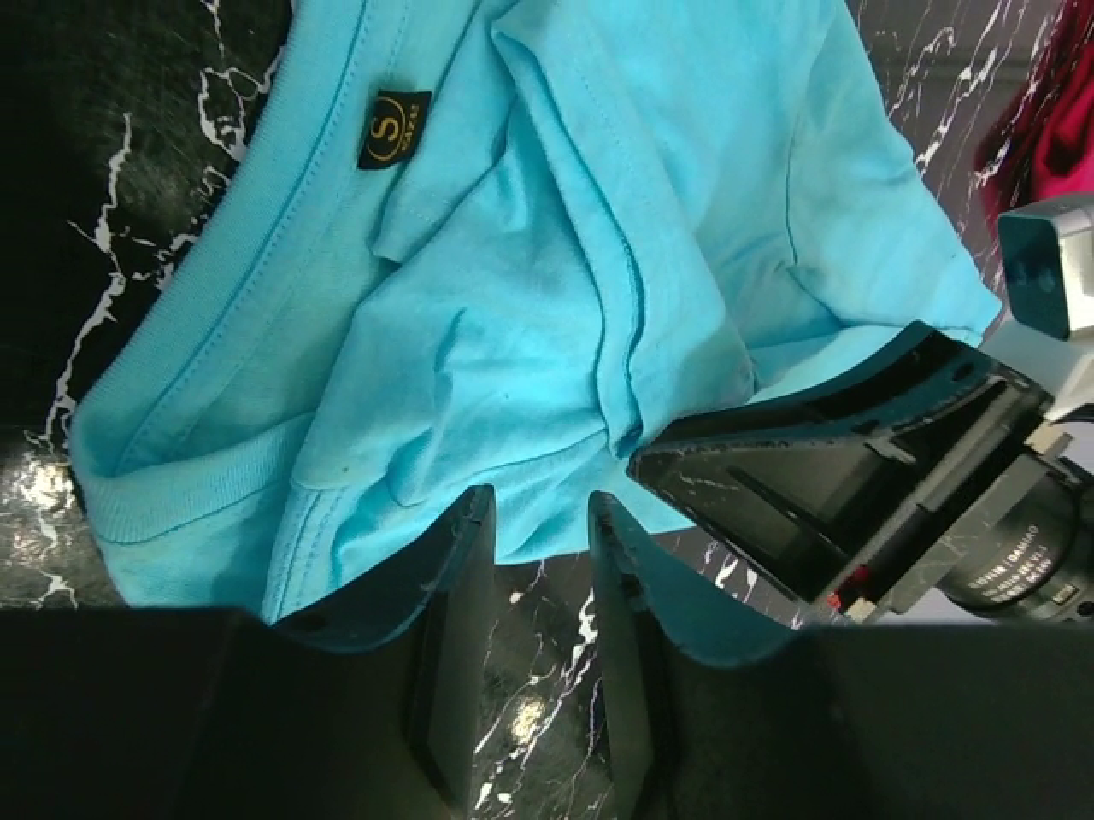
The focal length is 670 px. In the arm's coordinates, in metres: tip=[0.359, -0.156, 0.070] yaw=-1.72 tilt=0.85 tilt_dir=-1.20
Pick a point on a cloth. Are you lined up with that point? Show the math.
Cloth: pixel (658, 214)
Going straight down, the gripper lands at: (426, 432)
Offset right in the image ≈ 0.079 m
Offset up in the image ≈ 0.048 m
Image right, in the arm's axes = (cos(yaw), sin(yaw)) = (cos(-1.72), sin(-1.72)) = (-0.149, -0.989)
Image up, in the arm's axes = (-sin(yaw), cos(yaw)) = (0.989, -0.149)
Move = offset right × image right + offset up × image up = 0.079 × (-0.149, -0.989) + 0.048 × (0.989, -0.149) = (0.036, -0.085) m
Goal = tip + move = (0.359, -0.156) + (0.036, -0.085) = (0.395, -0.241) m
Distance to move = √(0.036² + (-0.085)²) = 0.092 m
Lined up (within 0.02 m)? 0.092 ≥ 0.02, so no
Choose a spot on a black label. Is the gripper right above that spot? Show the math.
Black label: pixel (397, 120)
Going straight down, the gripper lands at: (426, 432)
Offset right in the image ≈ 0.002 m
Offset up in the image ≈ 0.076 m
Image right, in the arm's axes = (cos(yaw), sin(yaw)) = (cos(-1.72), sin(-1.72)) = (-0.149, -0.989)
Image up, in the arm's axes = (-sin(yaw), cos(yaw)) = (0.989, -0.149)
Move = offset right × image right + offset up × image up = 0.002 × (-0.149, -0.989) + 0.076 × (0.989, -0.149) = (0.075, -0.013) m
Goal = tip + move = (0.359, -0.156) + (0.075, -0.013) = (0.434, -0.169) m
Distance to move = √(0.075² + (-0.013)²) = 0.076 m
Lined up (within 0.02 m)? 0.076 ≥ 0.02, so no
